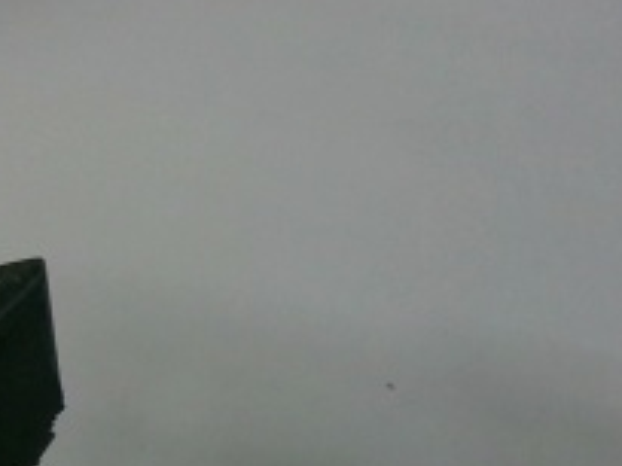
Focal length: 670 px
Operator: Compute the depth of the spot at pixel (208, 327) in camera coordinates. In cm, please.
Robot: 15 centimeters.
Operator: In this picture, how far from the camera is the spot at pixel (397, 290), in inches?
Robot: 6 inches.
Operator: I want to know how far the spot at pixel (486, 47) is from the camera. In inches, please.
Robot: 9 inches.
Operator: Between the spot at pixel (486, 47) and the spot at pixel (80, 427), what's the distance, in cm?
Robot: 17 centimeters.
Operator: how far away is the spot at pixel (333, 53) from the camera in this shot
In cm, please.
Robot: 22 centimeters.
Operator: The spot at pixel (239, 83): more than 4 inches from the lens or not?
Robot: Yep.
